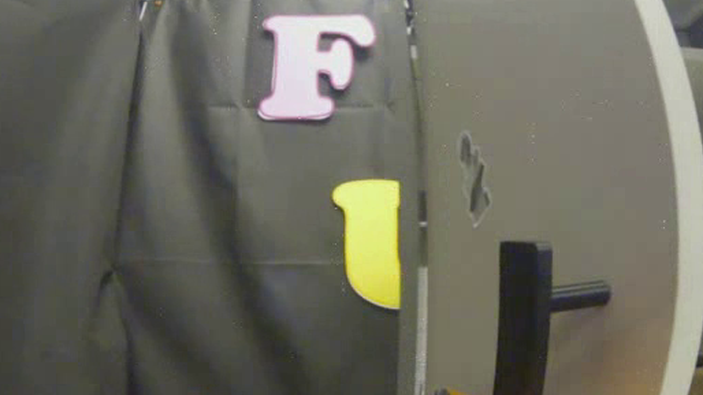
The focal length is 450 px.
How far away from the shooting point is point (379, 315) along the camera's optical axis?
96.4cm

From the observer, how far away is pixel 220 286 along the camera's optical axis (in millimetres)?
981

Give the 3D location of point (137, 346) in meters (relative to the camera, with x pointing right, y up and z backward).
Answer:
(-0.543, -0.444, -0.969)

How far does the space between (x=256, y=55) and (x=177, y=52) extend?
226 millimetres

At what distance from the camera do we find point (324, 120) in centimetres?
104.1

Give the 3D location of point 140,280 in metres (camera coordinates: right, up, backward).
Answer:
(-0.523, -0.242, -0.983)

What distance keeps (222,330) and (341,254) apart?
35.5cm

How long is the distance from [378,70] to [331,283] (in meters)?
0.597

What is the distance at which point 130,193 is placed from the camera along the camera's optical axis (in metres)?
1.008

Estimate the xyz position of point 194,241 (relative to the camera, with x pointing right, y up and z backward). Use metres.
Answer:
(-0.374, -0.122, -0.995)

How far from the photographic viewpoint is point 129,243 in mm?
993

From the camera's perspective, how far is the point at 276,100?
105.0 cm

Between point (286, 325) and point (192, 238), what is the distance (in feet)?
1.070

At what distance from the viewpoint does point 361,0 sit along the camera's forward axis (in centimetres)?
106.5

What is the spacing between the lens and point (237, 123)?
103.1 centimetres

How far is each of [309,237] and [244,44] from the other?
59.1 cm

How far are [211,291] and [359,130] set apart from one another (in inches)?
22.13

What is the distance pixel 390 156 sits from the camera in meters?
1.014
